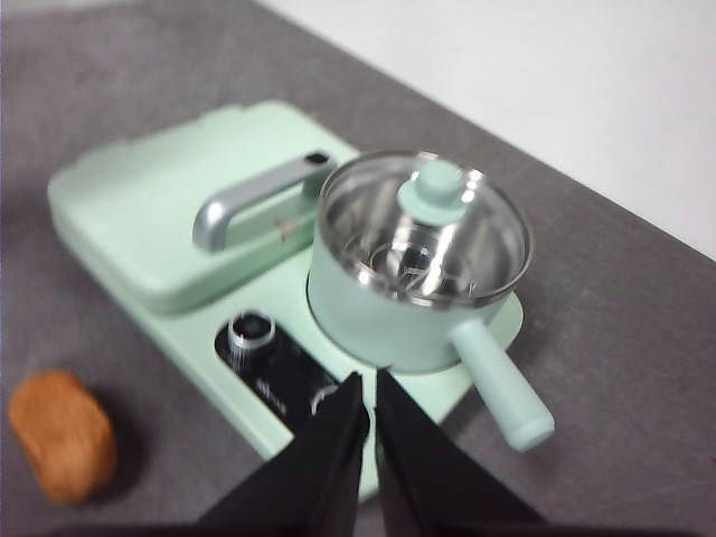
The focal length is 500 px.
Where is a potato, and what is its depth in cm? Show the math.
Position in the image: (62, 434)
Edges: (37, 373), (94, 494)
Span in pixels = √((94 - 37)² + (494 - 373)²) = 134 px
Actual span ≈ 9.0 cm
Distance from the camera = focal length × actual span / span in pixels = 500 × 9.0 / 134 = 33.6 cm
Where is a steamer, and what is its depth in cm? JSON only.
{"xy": [392, 319], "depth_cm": 33.3}
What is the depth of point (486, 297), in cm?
32.8
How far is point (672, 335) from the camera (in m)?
0.541
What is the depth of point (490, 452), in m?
0.412
